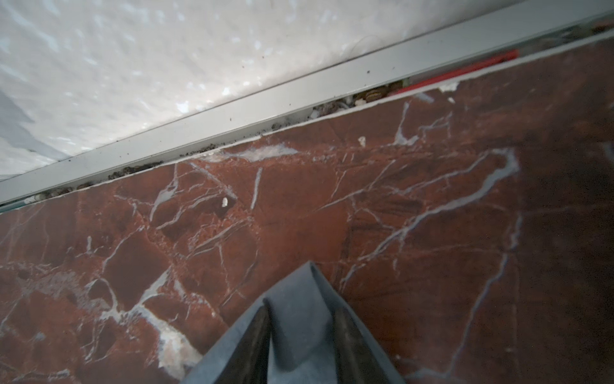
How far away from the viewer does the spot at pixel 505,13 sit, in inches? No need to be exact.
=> About 5 in
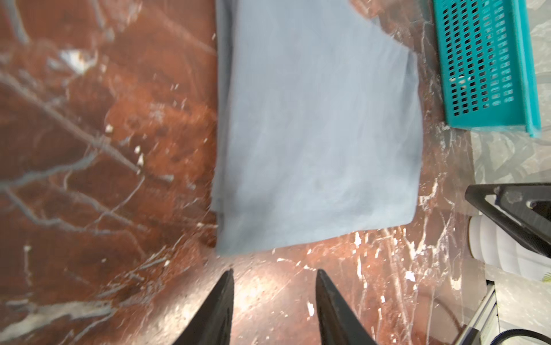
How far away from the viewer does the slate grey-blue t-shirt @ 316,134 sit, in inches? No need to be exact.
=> About 6 in
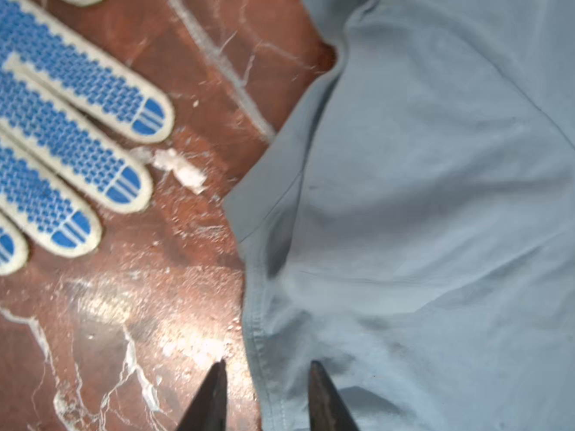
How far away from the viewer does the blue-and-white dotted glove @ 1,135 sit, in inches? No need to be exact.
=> About 5 in
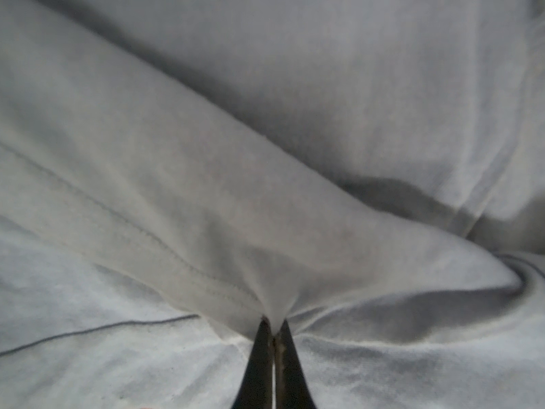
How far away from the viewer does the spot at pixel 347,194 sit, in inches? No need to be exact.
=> About 3 in
